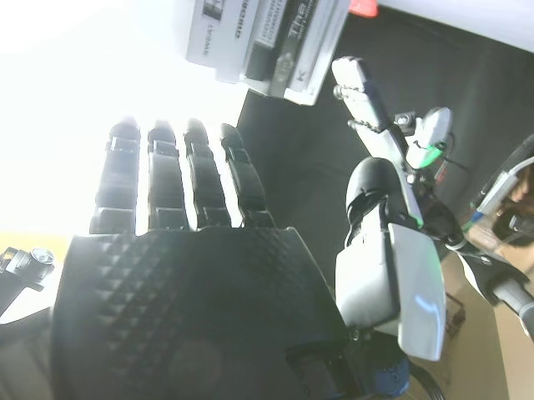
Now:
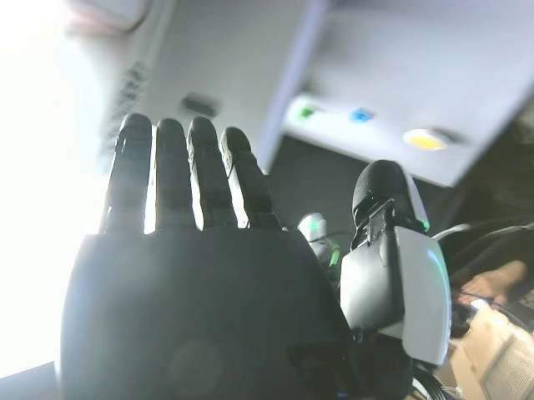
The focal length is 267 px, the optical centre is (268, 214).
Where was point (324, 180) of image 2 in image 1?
[402, 67]
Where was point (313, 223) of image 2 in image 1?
[441, 122]
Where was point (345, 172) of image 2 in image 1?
[430, 54]
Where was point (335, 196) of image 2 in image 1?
[413, 87]
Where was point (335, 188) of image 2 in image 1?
[415, 78]
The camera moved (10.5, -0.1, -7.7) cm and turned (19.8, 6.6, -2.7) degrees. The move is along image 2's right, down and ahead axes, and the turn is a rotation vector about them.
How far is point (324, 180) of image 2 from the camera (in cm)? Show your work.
In image 1: (402, 67)
Lens distortion: too large to triangulate
Depth ≈ 98.4 cm
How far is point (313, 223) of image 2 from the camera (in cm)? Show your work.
In image 1: (441, 122)
Lens distortion: too large to triangulate
Depth ≈ 44.2 cm
